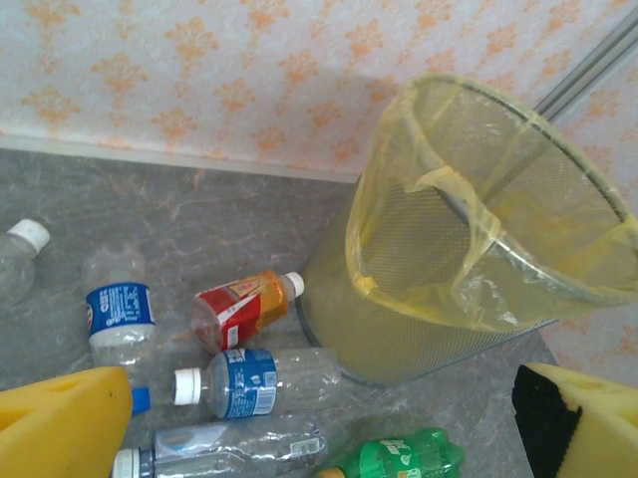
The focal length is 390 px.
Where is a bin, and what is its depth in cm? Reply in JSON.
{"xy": [478, 259], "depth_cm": 25.4}
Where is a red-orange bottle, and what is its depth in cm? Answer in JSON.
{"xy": [239, 309], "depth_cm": 39.3}
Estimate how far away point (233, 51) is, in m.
0.48
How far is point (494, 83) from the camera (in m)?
0.66
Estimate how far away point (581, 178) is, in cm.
41.7
